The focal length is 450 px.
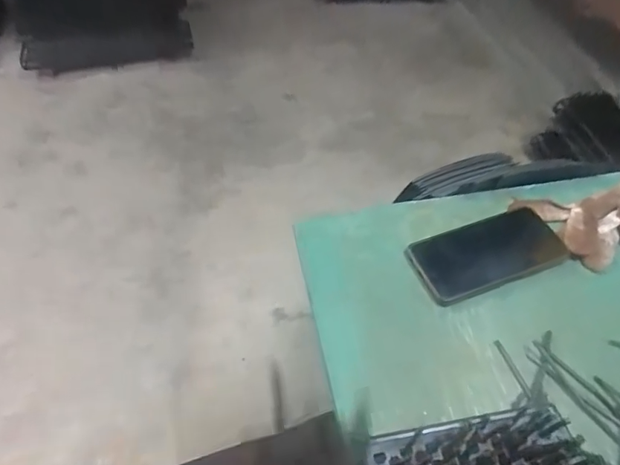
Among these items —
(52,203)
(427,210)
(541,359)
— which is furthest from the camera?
(52,203)

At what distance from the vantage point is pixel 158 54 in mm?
1984

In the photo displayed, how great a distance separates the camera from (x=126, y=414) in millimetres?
1050

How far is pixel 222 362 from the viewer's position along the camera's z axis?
1059 mm

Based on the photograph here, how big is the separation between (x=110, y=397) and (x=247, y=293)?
1.351 ft

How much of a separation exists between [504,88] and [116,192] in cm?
134.4

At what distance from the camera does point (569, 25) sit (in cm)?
154.7

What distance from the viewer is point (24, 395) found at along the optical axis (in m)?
1.134

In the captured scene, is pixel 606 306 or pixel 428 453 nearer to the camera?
pixel 428 453

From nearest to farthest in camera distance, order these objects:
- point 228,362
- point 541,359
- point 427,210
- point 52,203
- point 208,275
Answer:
point 541,359 → point 427,210 → point 228,362 → point 208,275 → point 52,203

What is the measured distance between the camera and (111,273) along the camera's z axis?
4.197 feet

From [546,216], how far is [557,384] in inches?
7.82

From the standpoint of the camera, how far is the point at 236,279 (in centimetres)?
118.0

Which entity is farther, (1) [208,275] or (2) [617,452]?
(1) [208,275]

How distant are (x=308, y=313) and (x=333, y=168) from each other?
51.4cm

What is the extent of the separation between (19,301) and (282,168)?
2.735ft

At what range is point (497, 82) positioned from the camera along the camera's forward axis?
63.19 inches

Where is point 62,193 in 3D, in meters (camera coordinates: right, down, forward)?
(-0.792, -0.125, 1.446)

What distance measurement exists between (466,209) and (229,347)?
0.735 m

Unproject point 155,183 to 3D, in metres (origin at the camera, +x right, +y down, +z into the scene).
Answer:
(-0.482, -0.154, 1.410)

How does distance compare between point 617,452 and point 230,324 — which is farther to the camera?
point 230,324

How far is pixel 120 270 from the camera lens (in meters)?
1.288

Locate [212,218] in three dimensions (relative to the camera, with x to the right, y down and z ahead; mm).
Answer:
(-285, -43, 1329)
